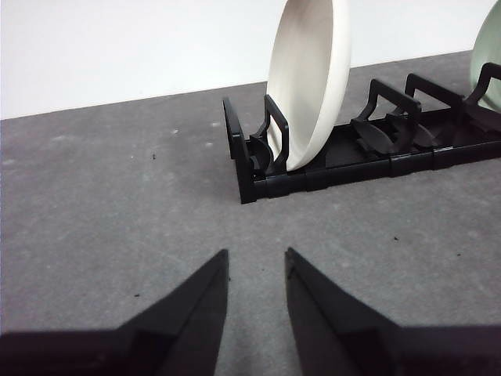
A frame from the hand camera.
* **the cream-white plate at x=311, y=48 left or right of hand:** Right
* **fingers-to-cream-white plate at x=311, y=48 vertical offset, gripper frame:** Up by 7.8 centimeters
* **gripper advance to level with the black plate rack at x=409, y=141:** 25.2 centimeters
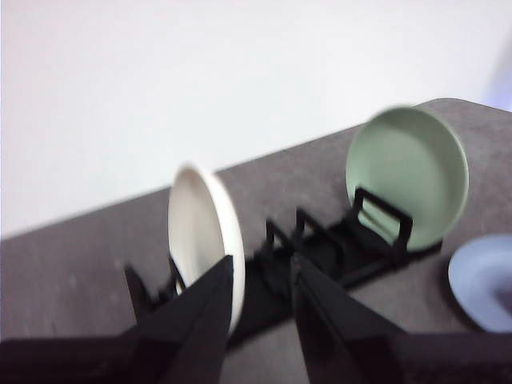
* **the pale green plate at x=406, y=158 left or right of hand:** Right
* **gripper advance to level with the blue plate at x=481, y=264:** 29.5 centimeters
